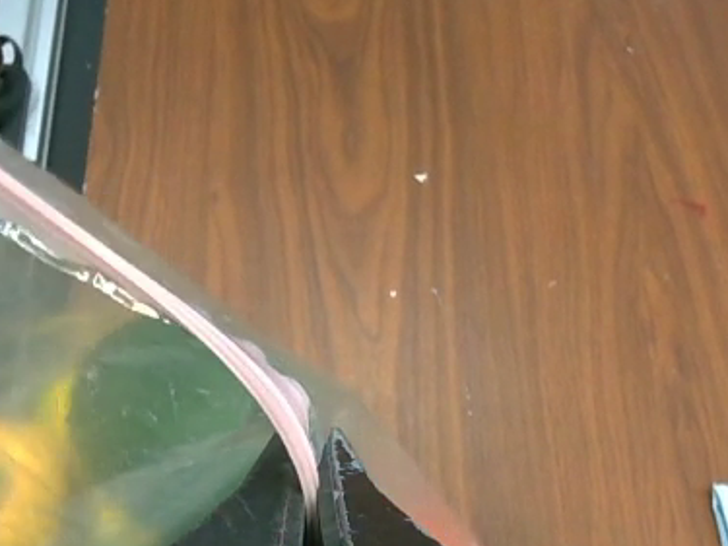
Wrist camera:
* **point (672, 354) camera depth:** 48.5 cm
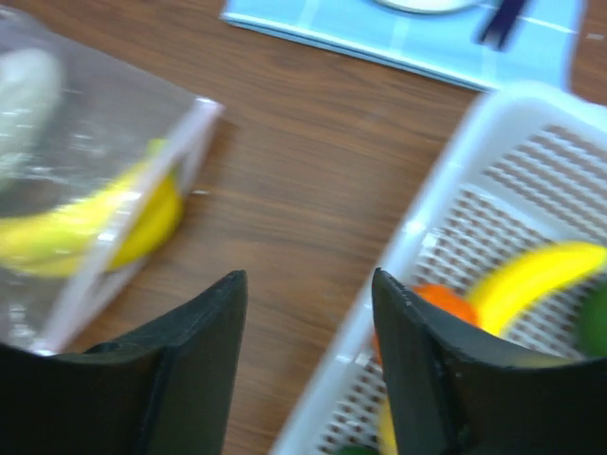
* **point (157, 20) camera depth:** 33.0 cm
